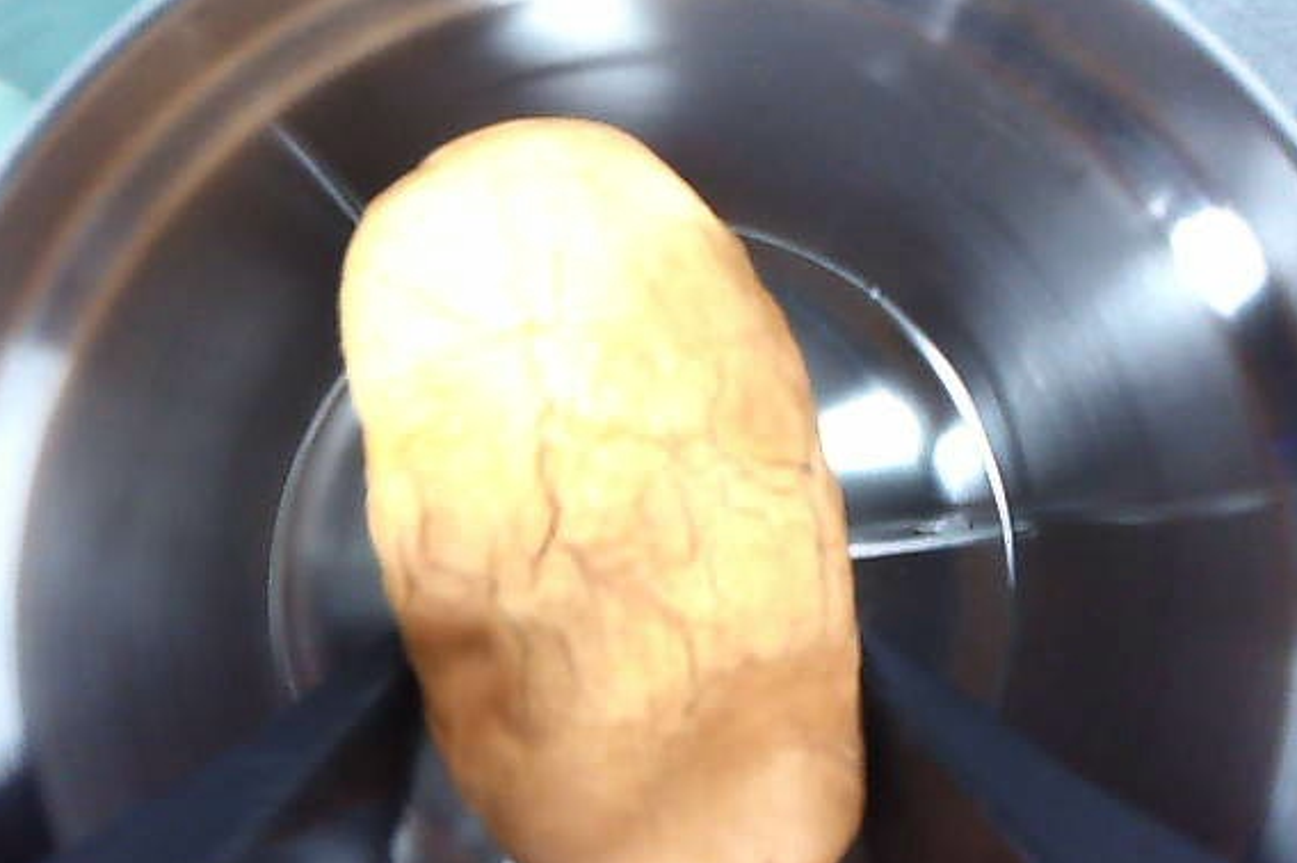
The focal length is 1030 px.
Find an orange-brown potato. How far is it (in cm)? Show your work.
Position in the image: (597, 530)
Endpoints: (387, 592), (827, 468)
Size in pixels = sqrt((827 - 387)^2 + (592 - 468)^2) = 457 px
Physical size ≈ 4.6 cm
Distance = focal length * physical size / size in pixels = 1030 * 4.6 / 457 = 10.4 cm
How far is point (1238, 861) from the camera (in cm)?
11.1
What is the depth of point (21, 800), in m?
0.104
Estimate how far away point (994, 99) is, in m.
0.121
